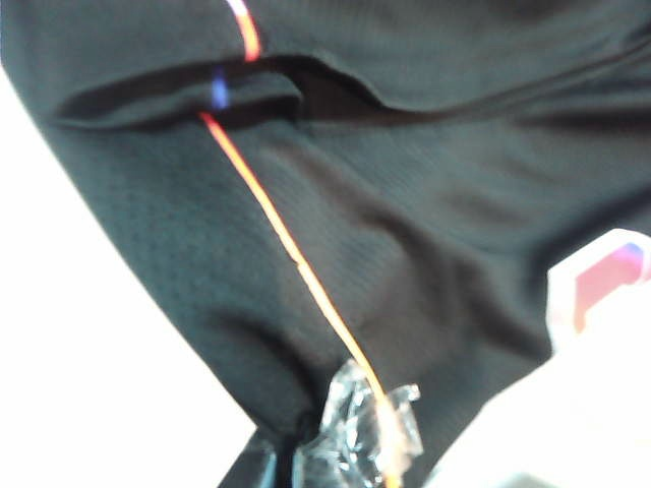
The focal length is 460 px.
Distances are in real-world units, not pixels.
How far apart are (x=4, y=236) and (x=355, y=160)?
114 millimetres

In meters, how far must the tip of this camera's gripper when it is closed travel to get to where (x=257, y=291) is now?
0.059

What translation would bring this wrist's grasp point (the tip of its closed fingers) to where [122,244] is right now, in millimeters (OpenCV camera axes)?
(-53, -38, 41)

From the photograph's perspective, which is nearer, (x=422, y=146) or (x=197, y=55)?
(x=197, y=55)

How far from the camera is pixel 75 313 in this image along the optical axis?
0.135m

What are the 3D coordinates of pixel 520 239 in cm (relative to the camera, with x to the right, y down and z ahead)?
(8.1, -0.3, 20.1)

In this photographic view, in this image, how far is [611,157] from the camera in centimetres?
22.5

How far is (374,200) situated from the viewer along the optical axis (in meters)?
0.172

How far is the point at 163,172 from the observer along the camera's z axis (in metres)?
0.144

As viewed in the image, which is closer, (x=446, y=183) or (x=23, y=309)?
(x=23, y=309)

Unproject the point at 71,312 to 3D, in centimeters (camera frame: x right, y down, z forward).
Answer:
(-7.6, 2.0, 13.5)

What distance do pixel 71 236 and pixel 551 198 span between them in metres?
0.191

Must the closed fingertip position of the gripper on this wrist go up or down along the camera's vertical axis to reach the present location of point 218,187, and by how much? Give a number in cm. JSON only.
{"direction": "up", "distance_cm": 5.7}

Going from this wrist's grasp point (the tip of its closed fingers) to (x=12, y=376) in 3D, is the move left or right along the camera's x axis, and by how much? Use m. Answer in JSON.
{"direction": "left", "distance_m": 0.081}

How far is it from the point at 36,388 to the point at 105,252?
4.3 cm

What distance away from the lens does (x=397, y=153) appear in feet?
0.598

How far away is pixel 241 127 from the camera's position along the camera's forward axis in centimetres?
15.7

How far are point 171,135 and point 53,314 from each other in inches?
2.51

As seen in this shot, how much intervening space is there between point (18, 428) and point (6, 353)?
2.3cm

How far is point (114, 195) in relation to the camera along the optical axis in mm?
136

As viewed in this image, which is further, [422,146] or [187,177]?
[422,146]

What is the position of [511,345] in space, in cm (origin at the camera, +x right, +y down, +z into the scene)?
(7.4, 4.2, 19.3)

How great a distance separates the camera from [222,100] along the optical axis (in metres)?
0.150

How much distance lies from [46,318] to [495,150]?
177 millimetres

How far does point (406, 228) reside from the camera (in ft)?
0.576
